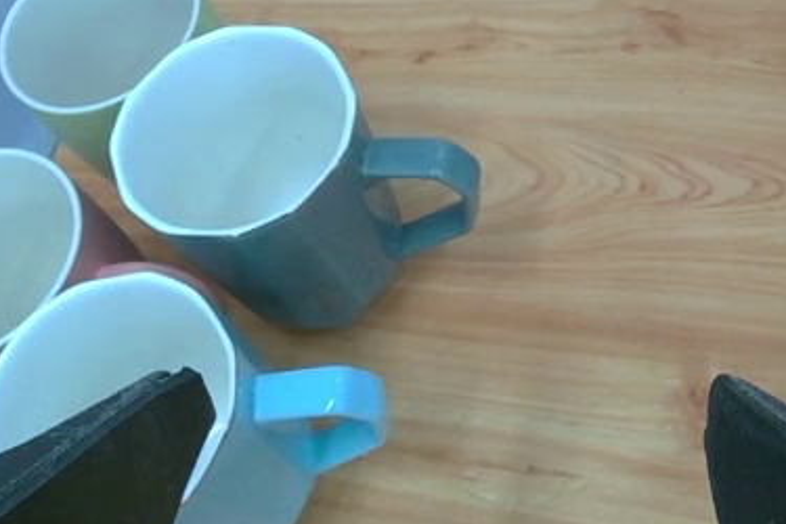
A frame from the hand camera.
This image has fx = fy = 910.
[request] Pulling the mug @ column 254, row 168 to centre it in the picture: is the leading edge its left or right side?
Options: left | right
[reply] right
[request] Which side of centre, right or left, is the only one the mug is absent from?
Options: left | right
[reply] right
